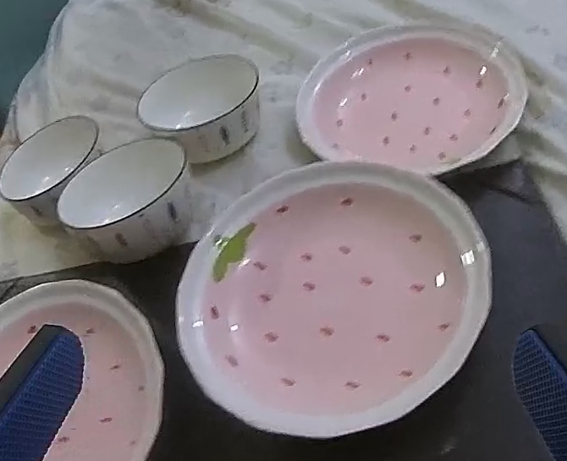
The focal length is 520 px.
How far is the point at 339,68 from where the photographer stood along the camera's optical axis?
1.551ft

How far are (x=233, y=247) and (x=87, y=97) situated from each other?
0.33 m

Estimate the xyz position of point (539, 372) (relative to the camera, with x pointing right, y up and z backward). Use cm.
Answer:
(5.2, -3.1, -9.6)

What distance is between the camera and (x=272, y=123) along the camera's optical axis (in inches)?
18.50

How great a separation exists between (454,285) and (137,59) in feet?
1.52

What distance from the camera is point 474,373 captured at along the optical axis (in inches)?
11.23

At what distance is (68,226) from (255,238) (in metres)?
0.14

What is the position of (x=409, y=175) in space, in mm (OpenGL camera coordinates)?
(86, 37, -348)

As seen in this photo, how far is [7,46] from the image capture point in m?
0.60

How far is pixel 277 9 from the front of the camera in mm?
574

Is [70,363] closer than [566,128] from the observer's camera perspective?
Yes

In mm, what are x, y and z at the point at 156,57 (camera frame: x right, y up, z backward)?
(-153, 202, -581)

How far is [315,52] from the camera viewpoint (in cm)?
50.7

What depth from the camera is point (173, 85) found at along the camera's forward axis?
1.558ft

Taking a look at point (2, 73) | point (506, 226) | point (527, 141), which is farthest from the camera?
point (2, 73)

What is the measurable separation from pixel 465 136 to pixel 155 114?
268mm

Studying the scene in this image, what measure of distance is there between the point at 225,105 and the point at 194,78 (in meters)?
0.05

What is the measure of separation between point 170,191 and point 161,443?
0.567 feet

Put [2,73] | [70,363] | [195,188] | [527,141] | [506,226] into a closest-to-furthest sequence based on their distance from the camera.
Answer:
[70,363] → [506,226] → [527,141] → [195,188] → [2,73]

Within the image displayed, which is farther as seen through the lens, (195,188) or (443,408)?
(195,188)

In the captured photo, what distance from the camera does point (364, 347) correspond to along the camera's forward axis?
31.2 centimetres

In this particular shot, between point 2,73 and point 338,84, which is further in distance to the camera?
point 2,73

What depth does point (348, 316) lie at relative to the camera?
32.8 cm
